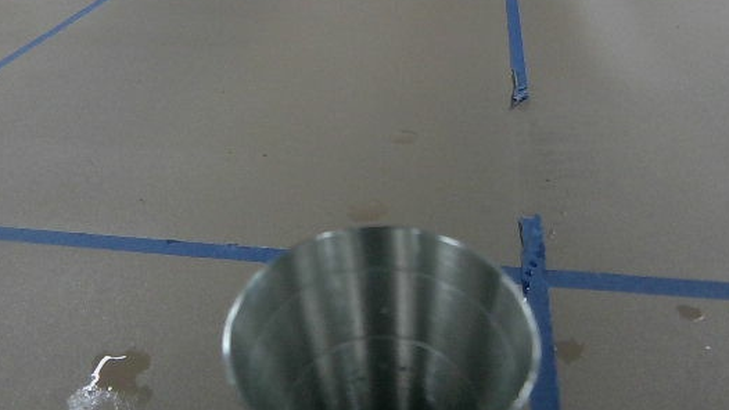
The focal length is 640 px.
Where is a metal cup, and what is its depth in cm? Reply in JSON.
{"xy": [381, 348], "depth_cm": 13.3}
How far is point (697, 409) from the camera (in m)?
0.211
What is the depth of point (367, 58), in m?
0.479
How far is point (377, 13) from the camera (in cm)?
56.3
